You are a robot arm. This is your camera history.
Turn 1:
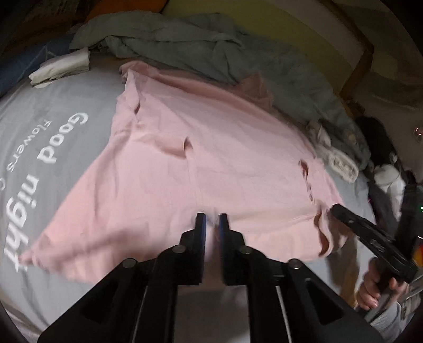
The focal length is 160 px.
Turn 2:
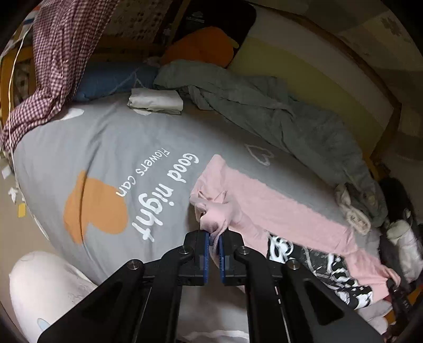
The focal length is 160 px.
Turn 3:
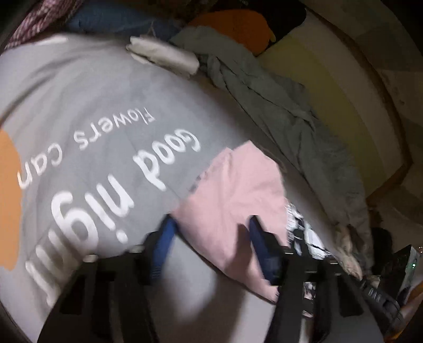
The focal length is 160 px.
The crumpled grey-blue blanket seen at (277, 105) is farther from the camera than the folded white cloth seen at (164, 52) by 11.4 inches.
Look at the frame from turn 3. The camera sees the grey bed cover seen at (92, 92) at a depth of 4.8 inches.
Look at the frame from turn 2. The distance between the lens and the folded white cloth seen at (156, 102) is 18.0 inches.
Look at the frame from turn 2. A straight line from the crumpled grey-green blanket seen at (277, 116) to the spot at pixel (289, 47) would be 27.7 inches long.
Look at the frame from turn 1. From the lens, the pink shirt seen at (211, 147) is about 8.5 inches away.
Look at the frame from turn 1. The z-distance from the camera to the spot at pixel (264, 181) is 8.5 inches.
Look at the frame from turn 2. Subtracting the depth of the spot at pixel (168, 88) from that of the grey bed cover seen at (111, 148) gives -14.7 inches.
